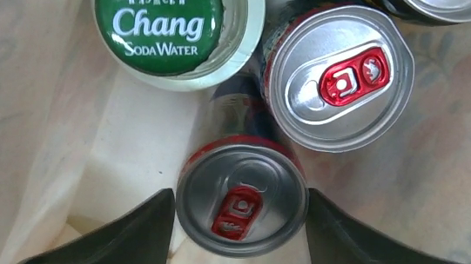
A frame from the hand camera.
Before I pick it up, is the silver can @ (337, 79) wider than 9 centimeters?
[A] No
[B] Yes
A
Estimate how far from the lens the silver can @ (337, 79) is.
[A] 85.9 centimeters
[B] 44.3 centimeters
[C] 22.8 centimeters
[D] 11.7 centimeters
D
